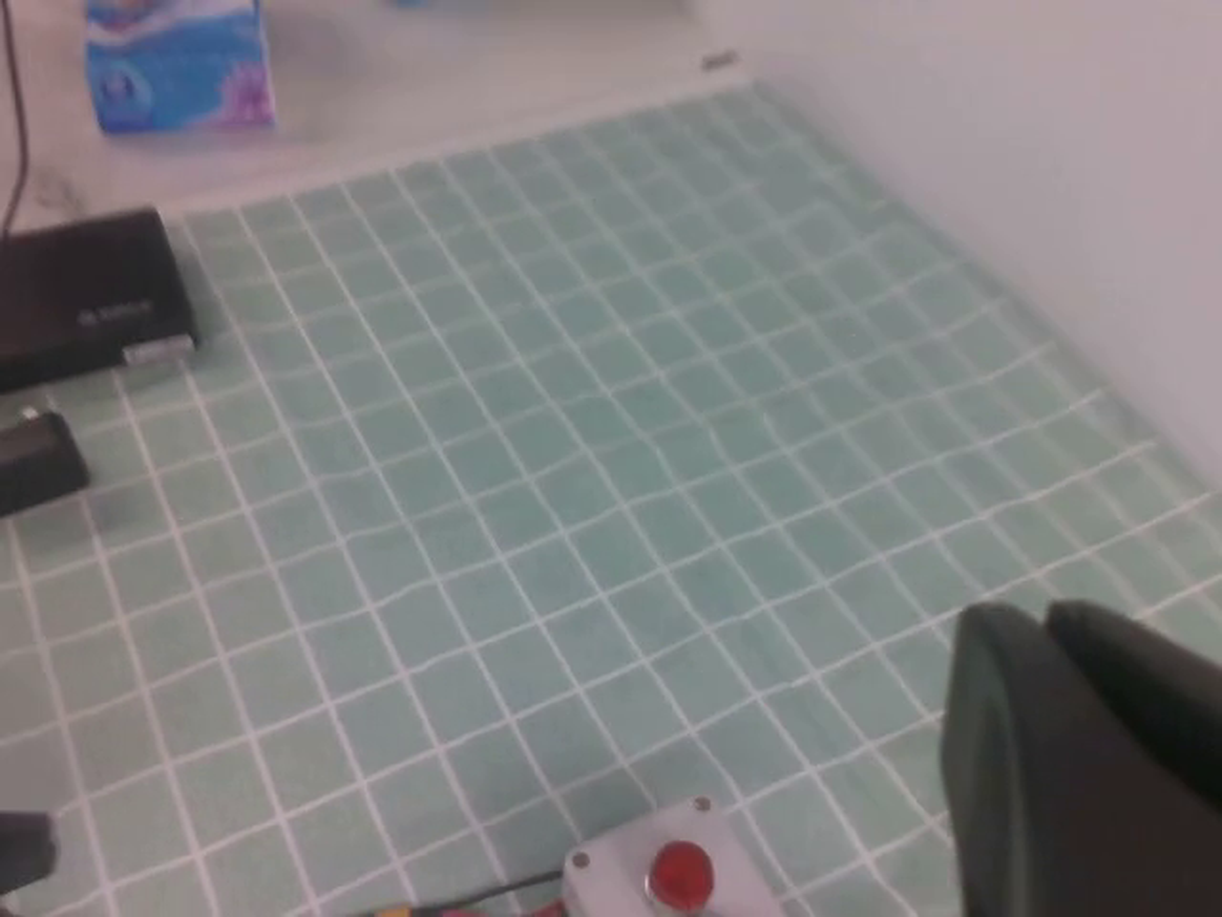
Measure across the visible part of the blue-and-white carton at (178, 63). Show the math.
Real span ≈ 13.8 cm
Opposite edges: (87, 69), (268, 58)
Apparent span = √((268 - 87)² + (69 - 58)²) = 181 px
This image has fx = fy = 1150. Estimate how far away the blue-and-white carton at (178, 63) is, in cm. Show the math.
Distance from the camera = focal length × real span / apparent span = 1150 × 13.8 / 181 = 87.7 cm
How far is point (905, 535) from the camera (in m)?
0.694
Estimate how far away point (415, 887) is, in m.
0.533
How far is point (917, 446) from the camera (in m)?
0.746
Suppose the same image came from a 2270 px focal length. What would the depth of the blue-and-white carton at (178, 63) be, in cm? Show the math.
Distance from the camera = focal length × real span / apparent span = 2270 × 13.8 / 181 = 173.1 cm
